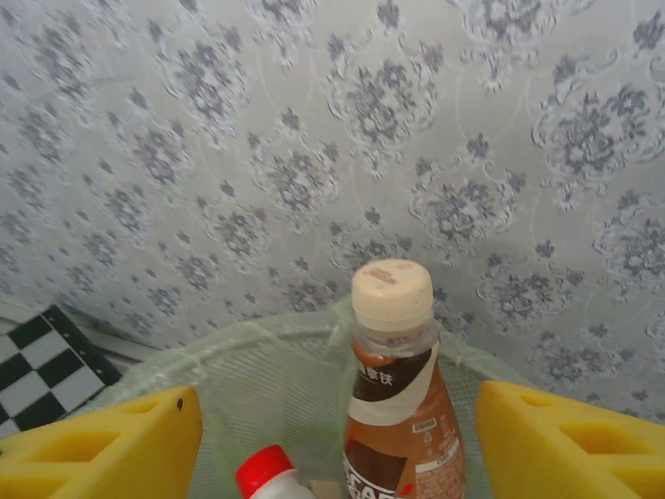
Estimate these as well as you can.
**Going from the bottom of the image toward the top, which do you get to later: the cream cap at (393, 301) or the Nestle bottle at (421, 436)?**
The cream cap

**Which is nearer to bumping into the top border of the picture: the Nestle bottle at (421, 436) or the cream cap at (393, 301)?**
The cream cap

